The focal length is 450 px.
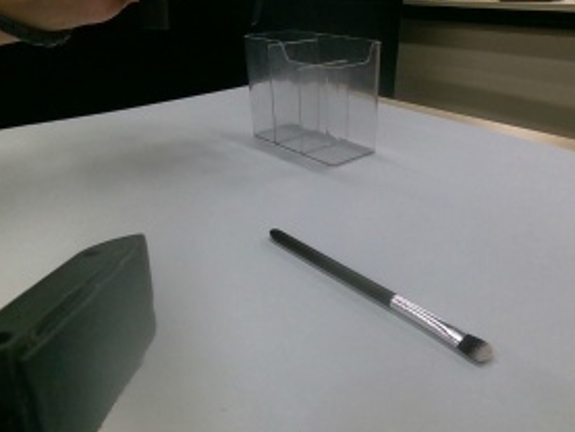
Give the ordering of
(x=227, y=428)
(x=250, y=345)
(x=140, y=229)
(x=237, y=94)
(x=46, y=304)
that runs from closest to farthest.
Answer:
1. (x=46, y=304)
2. (x=227, y=428)
3. (x=250, y=345)
4. (x=140, y=229)
5. (x=237, y=94)

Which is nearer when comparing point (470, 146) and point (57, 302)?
point (57, 302)

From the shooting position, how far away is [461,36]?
1504mm

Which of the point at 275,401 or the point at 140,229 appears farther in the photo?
the point at 140,229

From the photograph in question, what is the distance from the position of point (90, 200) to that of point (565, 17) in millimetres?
1452

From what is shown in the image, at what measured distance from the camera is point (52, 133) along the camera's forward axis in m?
0.522

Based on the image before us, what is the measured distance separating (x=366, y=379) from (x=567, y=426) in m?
0.077

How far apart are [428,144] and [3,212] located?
36.4 centimetres

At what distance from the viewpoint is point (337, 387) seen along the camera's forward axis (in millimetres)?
184

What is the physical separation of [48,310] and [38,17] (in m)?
0.387

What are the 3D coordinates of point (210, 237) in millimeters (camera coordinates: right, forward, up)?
(-49, 302, -14)

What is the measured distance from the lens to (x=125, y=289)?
3.14 inches

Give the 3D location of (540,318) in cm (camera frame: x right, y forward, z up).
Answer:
(12.3, 20.7, -5.0)

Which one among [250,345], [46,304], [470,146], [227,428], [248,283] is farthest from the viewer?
[470,146]

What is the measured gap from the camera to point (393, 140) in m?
0.450

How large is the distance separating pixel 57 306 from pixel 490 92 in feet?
5.500

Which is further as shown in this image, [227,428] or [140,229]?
[140,229]

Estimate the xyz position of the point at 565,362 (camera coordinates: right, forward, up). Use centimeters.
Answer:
(12.0, 18.3, -6.3)

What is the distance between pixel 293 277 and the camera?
10.07 inches

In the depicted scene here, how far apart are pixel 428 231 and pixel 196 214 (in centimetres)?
16.3

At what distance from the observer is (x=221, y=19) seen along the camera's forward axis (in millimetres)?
849

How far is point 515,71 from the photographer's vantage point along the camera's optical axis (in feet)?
4.667

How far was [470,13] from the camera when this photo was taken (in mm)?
1457
